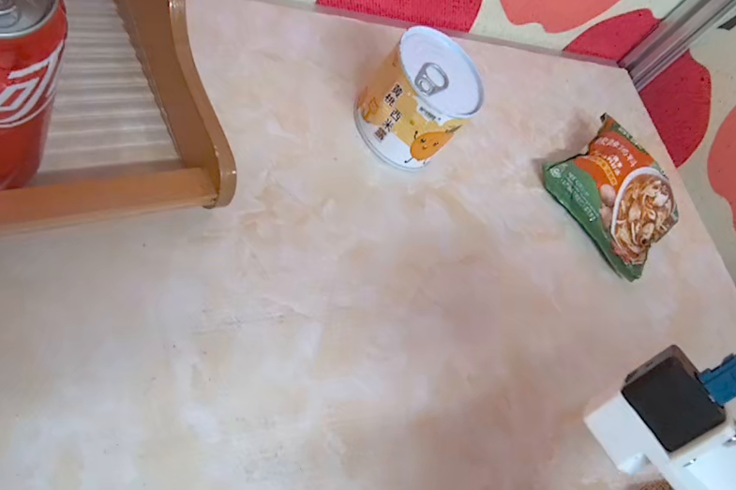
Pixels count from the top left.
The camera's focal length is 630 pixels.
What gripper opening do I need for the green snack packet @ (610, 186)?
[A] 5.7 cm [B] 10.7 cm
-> B
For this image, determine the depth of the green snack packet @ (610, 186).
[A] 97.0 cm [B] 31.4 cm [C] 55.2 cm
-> C
